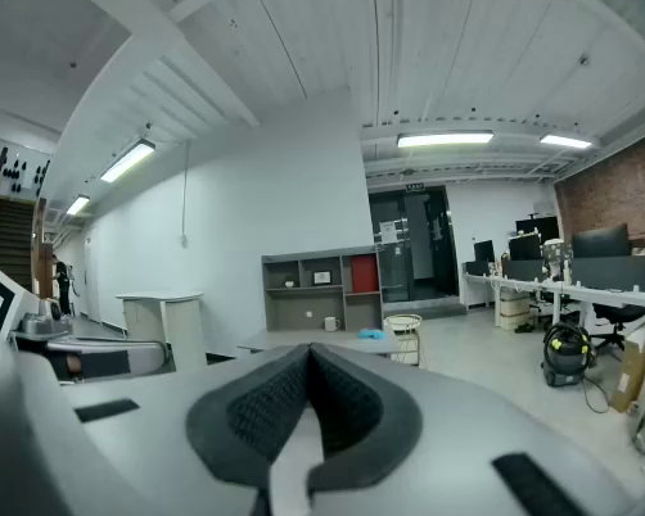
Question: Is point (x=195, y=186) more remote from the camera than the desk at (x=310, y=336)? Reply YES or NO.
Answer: YES

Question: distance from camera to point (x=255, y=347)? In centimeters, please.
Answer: approximately 115.0 centimeters

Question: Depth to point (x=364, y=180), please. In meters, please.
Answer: approximately 1.495 meters

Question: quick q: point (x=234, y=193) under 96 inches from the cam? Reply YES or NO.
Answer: YES

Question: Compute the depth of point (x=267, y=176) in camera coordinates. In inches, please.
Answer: approximately 65.8 inches

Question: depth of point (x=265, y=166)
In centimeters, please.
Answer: approximately 168.3 centimeters

